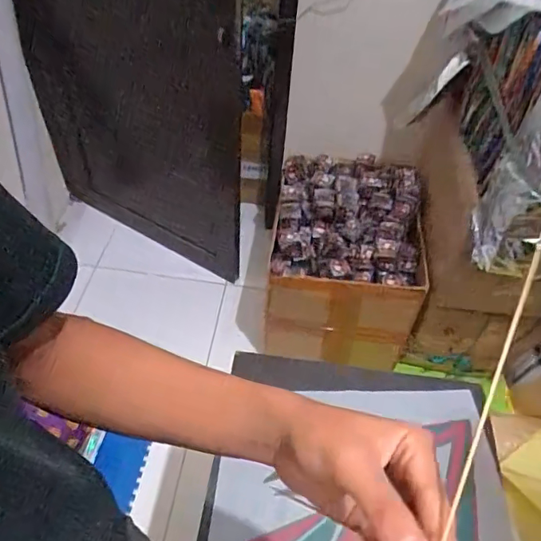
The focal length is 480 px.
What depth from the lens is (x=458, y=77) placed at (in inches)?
47.73

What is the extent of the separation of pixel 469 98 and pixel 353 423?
4.027 feet

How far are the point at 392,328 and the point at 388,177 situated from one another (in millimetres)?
497

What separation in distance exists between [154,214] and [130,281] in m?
0.285

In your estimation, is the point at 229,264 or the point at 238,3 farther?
the point at 229,264

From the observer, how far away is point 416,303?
131.2cm

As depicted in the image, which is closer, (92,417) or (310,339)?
(92,417)

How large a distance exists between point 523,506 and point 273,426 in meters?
1.305

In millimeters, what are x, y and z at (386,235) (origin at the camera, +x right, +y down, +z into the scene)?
(346, -104, 1432)

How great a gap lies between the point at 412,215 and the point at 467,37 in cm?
47.1

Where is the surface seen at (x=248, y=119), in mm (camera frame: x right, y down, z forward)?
(-82, -566, 1797)

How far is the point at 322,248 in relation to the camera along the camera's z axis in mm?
1418

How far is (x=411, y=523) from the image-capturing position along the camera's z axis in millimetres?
249

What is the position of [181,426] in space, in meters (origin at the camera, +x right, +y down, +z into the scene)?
(-0.067, 0.117, 0.361)

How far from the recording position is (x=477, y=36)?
117.7 centimetres

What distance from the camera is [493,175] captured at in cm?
103.2

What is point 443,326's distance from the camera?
4.707ft

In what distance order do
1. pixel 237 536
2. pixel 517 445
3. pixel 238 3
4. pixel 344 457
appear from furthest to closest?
pixel 517 445, pixel 238 3, pixel 237 536, pixel 344 457

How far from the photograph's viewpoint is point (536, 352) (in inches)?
57.27

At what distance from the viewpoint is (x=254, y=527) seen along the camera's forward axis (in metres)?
0.609

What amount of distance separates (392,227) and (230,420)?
1.166 m

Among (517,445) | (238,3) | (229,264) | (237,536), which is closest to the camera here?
(237,536)

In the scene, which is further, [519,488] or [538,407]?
[538,407]
